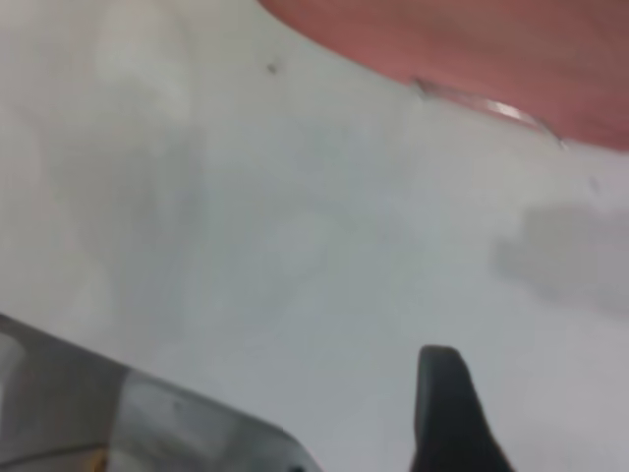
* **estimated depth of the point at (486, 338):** 36.6 cm.
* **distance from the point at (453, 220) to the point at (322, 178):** 8.8 cm.
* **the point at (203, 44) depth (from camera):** 40.8 cm.
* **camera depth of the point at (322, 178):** 38.9 cm.
